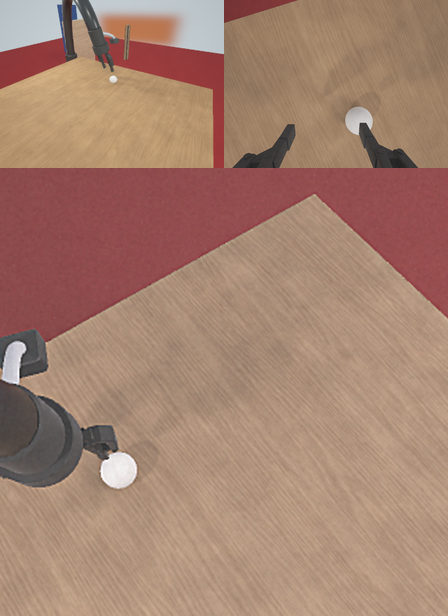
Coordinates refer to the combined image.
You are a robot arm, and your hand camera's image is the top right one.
Prompt: Estimate how far the ball @ x=357, y=118 sits to the left or right of the gripper tips. Report lengths in centimetres. Roughly is fine. Answer in JSON. Positive means right.
Response: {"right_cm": 4}

Prompt: What's the camera's distance to the ball @ x=357, y=118 in centimetres? Roughly is fine. Answer in JSON.
Response: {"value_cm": 15}

